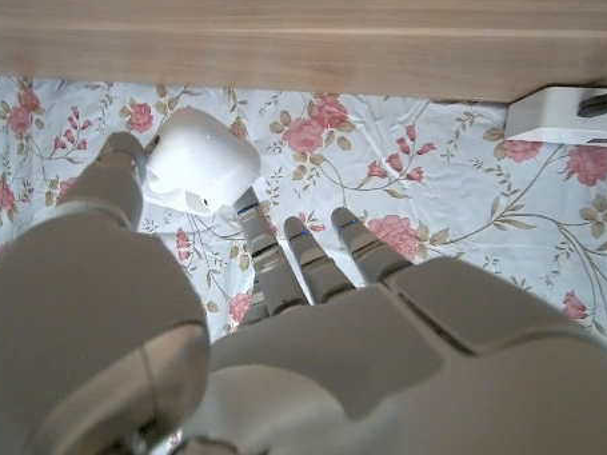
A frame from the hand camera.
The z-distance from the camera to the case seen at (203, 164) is 11.9 cm.
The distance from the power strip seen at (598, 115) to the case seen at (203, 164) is 44.8 cm.
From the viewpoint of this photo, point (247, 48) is 33.7 cm away.
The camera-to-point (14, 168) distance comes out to 53.1 cm.
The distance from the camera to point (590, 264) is 46.6 cm.
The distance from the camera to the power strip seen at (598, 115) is 38.4 cm.
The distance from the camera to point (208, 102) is 47.6 cm.
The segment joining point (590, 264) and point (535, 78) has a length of 24.5 cm.
